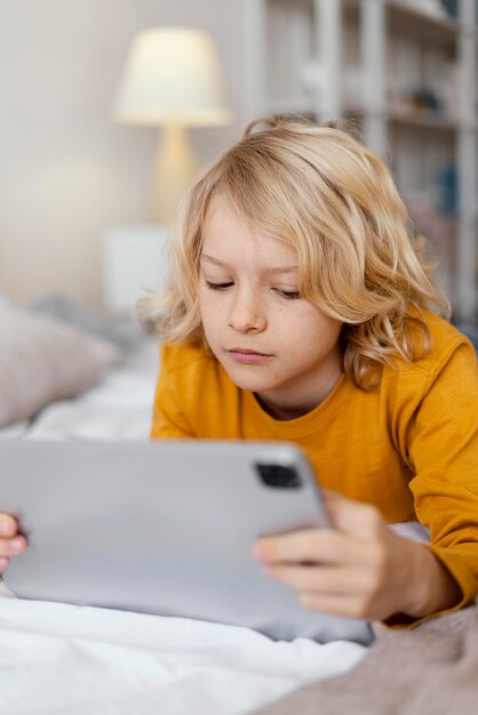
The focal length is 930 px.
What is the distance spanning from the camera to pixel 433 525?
0.86 metres

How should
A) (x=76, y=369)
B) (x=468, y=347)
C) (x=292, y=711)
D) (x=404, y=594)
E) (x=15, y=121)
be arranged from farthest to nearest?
(x=15, y=121) > (x=76, y=369) > (x=468, y=347) > (x=404, y=594) > (x=292, y=711)

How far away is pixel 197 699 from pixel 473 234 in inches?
173

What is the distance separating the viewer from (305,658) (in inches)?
27.3

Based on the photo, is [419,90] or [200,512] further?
[419,90]

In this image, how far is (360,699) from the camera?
58 cm

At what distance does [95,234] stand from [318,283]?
97.8 inches

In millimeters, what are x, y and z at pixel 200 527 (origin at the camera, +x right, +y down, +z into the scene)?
(-27, 118, 644)

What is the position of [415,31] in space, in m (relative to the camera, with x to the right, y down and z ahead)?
(0.88, -1.62, 4.61)

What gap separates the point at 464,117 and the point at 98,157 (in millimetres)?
2216

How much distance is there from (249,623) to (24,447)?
235mm

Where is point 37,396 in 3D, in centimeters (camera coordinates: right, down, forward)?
(-36, 7, 166)

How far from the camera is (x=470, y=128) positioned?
4.69 m

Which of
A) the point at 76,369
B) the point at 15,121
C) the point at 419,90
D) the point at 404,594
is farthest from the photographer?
the point at 419,90

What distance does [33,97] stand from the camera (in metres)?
2.96

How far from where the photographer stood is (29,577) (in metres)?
0.78

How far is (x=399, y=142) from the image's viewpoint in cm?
470

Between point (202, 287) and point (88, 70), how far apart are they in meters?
2.44

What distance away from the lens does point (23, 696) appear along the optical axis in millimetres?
643

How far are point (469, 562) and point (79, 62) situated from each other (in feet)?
8.99

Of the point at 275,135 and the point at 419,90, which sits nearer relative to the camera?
the point at 275,135

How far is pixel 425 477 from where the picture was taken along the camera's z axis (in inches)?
34.7

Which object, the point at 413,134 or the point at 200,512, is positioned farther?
the point at 413,134
